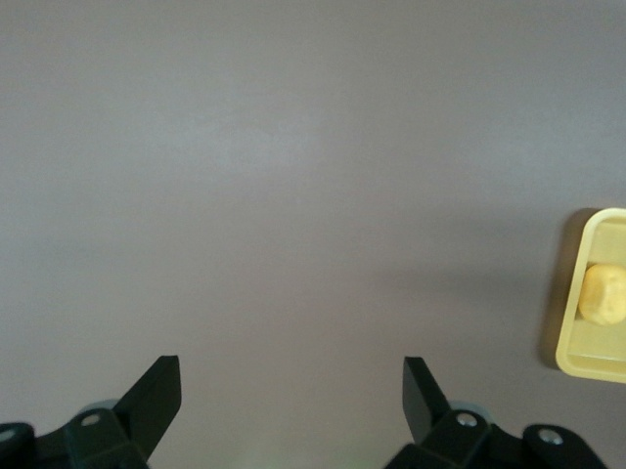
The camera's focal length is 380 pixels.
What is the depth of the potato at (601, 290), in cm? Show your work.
Real size ~ 8.9 cm
Endpoints: (601, 264), (601, 324)
Apparent size = 324 - 264 = 60 px
Distance = focal length * real size / apparent size = 380 * 8.9 / 60 = 56.4 cm
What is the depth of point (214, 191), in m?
0.633
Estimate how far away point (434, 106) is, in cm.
56.7
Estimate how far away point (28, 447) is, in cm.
9.8
